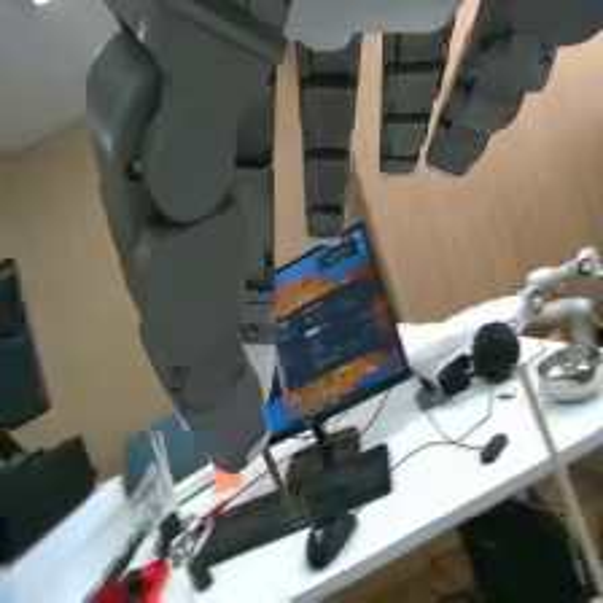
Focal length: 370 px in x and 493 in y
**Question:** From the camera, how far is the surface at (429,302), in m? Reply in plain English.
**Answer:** Along the camera's viewing axis, the surface at (429,302) is 2.46 m out.

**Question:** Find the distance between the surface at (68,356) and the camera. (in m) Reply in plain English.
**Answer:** The photo places the surface at (68,356) at a depth of 2.63 m.

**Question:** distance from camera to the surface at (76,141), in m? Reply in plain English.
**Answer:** The camera sees the surface at (76,141) at a depth of 2.66 m.

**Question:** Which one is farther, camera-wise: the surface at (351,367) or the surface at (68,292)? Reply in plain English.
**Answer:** Checking the surface at (351,367) against the surface at (68,292), the farther from the camera turns out to be the surface at (68,292).

